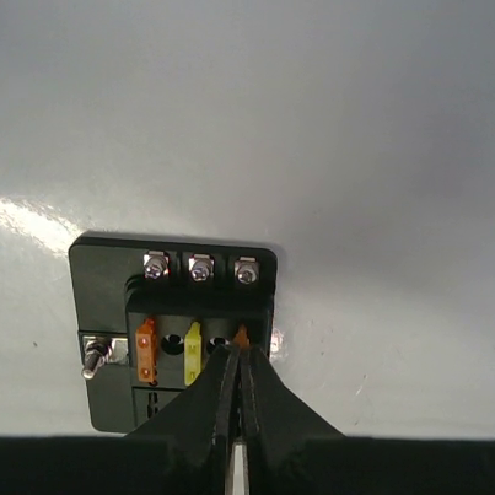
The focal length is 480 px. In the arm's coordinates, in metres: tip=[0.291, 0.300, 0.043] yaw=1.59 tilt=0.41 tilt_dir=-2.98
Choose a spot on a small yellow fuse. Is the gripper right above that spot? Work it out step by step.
Small yellow fuse: pixel (192, 353)
Where the gripper would land: (232, 340)
Error right in the image ≈ -0.012 m
Error up in the image ≈ -0.001 m
Image right, in the arm's axes = (cos(yaw), sin(yaw)) = (cos(1.59), sin(1.59)) = (-0.019, 1.000)
Image up, in the arm's axes = (-sin(yaw), cos(yaw)) = (-1.000, -0.019)
Move = error right × image right + error up × image up = -0.012 × (-0.019, 1.000) + (-0.001) × (-1.000, -0.019) = (0.001, -0.012) m
Target = tip + move = (0.291, 0.300) + (0.001, -0.012) = (0.292, 0.288) m
Distance to move = √(0.001² + (-0.012)²) = 0.012 m
Lined up (within 0.02 m)? 0.012 < 0.02, so yes
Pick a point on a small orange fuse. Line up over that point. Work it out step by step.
Small orange fuse: pixel (146, 350)
Where the gripper would land: (232, 340)
Error right in the image ≈ -0.027 m
Error up in the image ≈ 0.000 m
Image right, in the arm's axes = (cos(yaw), sin(yaw)) = (cos(1.59), sin(1.59)) = (-0.019, 1.000)
Image up, in the arm's axes = (-sin(yaw), cos(yaw)) = (-1.000, -0.019)
Move = error right × image right + error up × image up = -0.027 × (-0.019, 1.000) + 0.000 × (-1.000, -0.019) = (0.001, -0.027) m
Target = tip + move = (0.291, 0.300) + (0.001, -0.027) = (0.292, 0.273) m
Distance to move = √(0.001² + (-0.027)²) = 0.027 m
Lined up to begin with (within 0.02 m)? 0.027 ≥ 0.02, so no
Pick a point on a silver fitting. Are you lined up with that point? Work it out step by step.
Silver fitting: pixel (97, 356)
Where the gripper would land: (232, 340)
Error right in the image ≈ -0.050 m
Error up in the image ≈ -0.014 m
Image right, in the arm's axes = (cos(yaw), sin(yaw)) = (cos(1.59), sin(1.59)) = (-0.019, 1.000)
Image up, in the arm's axes = (-sin(yaw), cos(yaw)) = (-1.000, -0.019)
Move = error right × image right + error up × image up = -0.050 × (-0.019, 1.000) + (-0.014) × (-1.000, -0.019) = (0.015, -0.050) m
Target = tip + move = (0.291, 0.300) + (0.015, -0.050) = (0.306, 0.250) m
Distance to move = √(0.015² + (-0.050)²) = 0.052 m
Lined up (within 0.02 m)? 0.052 ≥ 0.02, so no
